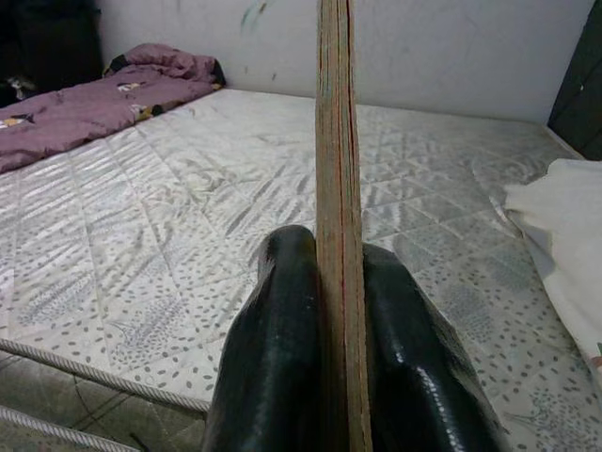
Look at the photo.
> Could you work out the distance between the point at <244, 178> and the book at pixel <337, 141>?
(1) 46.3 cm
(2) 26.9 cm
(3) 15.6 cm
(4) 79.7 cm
(4)
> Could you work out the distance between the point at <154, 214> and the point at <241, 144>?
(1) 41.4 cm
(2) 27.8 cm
(1)
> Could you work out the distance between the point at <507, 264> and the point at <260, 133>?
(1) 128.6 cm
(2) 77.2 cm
(2)
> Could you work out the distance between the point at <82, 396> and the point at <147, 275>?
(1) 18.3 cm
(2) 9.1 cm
(1)
